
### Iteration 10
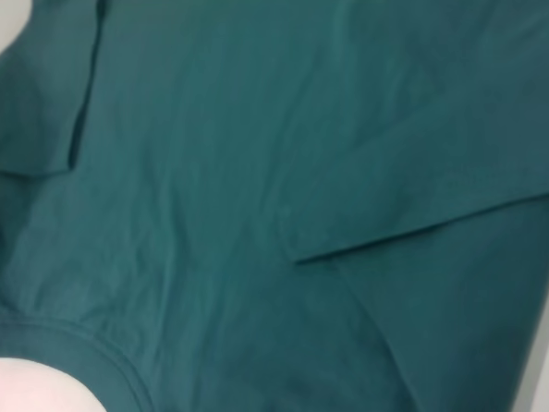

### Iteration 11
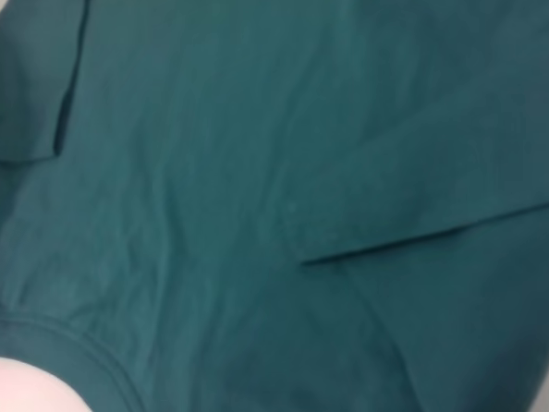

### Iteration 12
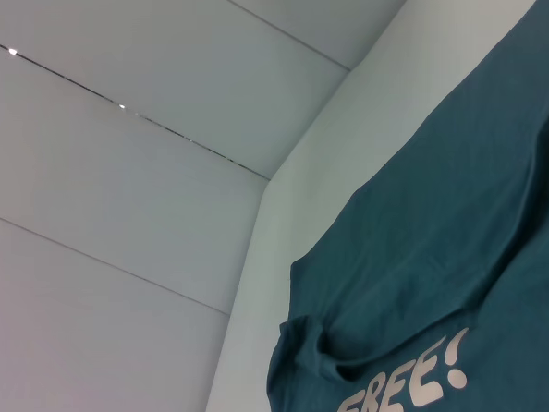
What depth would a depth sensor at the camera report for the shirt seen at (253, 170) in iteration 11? 284 millimeters.
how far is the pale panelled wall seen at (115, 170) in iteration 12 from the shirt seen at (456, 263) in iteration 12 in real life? 882 millimeters.
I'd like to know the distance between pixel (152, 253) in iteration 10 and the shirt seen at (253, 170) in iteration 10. 80 millimeters.
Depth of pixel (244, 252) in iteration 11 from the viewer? 270 millimeters.
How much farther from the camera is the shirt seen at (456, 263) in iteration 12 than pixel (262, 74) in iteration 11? 158 millimeters.
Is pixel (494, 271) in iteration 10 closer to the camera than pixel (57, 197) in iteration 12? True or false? True.
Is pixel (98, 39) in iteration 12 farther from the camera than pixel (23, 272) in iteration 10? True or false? True.
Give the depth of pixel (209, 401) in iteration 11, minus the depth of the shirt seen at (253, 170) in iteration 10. -55 millimeters.
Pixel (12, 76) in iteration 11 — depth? 442 millimeters.
